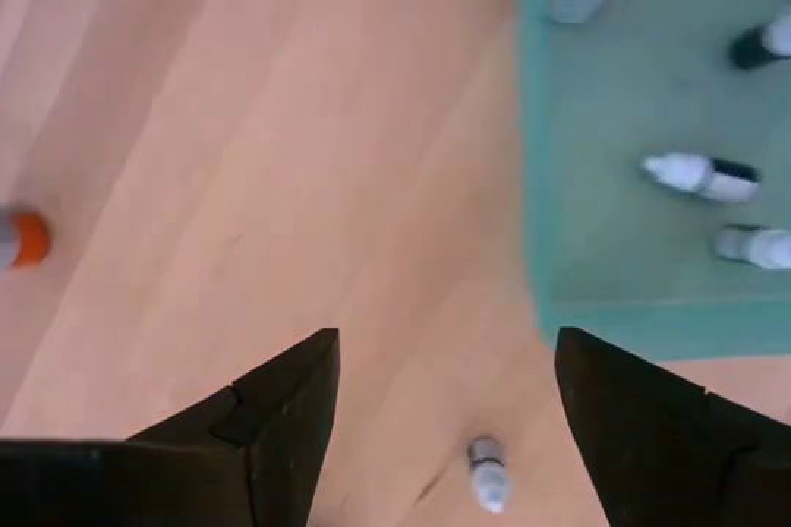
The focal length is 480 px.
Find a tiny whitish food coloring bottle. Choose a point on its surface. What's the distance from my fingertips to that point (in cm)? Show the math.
Where the fingertips would meet: at (434, 351), depth ≈ 11.0 cm
Tiny whitish food coloring bottle: at (775, 249), depth ≈ 21.3 cm
Ahead = object depth − fingertip depth = 21.3 − 11.0 = 10.3 cm
Right of the fingertips ≈ 16.5 cm
Down from the fingertips ≈ -2.8 cm
Straight-line distance = √(ahead² + right² + down²) = √(10.3² + 16.5² + (-2.8)²) = 19.7 cm
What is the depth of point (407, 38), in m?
0.24
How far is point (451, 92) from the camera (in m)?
0.24
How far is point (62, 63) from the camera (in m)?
0.25
